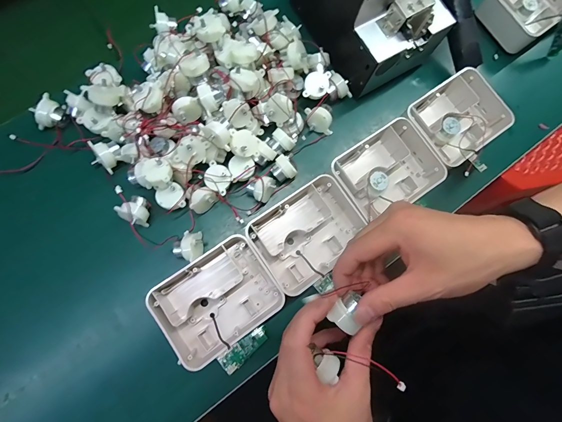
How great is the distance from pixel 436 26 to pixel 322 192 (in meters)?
0.259

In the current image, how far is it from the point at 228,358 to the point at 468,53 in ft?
1.617

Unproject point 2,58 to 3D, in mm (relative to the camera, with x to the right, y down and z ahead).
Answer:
(-507, -278, 547)

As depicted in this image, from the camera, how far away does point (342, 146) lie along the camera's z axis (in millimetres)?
418

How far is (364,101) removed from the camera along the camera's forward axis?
1.406 ft

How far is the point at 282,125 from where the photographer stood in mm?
385

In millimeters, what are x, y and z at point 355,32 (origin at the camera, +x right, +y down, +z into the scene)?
(88, -212, 358)

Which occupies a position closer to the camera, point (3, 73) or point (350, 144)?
point (350, 144)

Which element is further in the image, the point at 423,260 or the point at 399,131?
the point at 399,131

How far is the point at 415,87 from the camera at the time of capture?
1.437 feet

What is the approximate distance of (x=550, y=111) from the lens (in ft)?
1.462

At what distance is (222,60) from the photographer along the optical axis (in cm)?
36.8

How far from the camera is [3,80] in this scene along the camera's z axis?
1.828 feet

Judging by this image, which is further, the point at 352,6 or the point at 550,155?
the point at 550,155

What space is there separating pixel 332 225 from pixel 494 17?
398mm

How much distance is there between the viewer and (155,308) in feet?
1.062

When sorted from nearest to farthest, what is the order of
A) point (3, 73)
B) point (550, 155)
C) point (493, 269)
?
point (493, 269)
point (3, 73)
point (550, 155)

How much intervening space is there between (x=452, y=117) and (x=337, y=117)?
0.147 metres

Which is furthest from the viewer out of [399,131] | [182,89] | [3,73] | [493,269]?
[3,73]

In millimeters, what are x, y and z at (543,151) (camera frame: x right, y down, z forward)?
(635, -145, 728)

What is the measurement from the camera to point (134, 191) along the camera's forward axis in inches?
14.62

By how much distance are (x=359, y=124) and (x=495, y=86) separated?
238 mm

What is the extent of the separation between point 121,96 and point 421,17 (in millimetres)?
378
